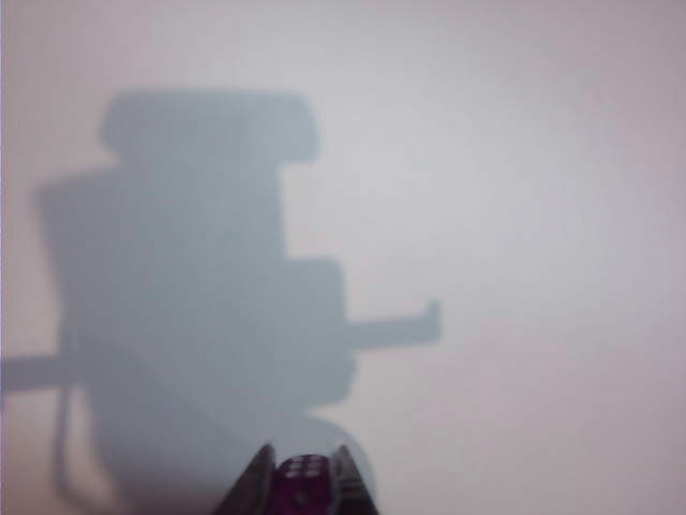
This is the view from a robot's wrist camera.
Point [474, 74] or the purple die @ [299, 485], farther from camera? Point [474, 74].
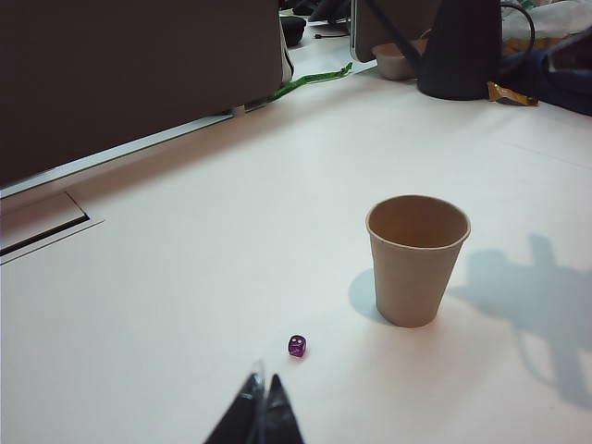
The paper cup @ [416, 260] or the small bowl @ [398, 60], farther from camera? The small bowl.
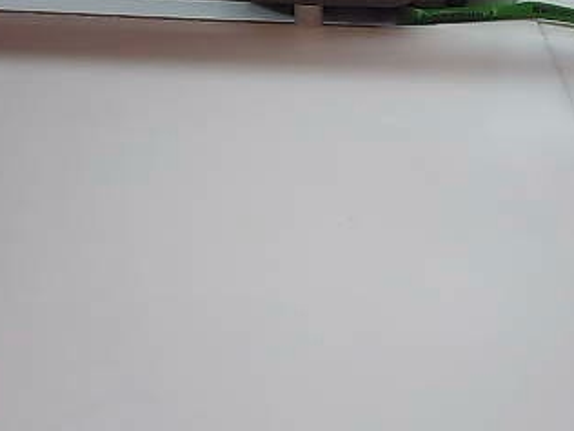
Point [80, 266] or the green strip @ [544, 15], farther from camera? The green strip @ [544, 15].
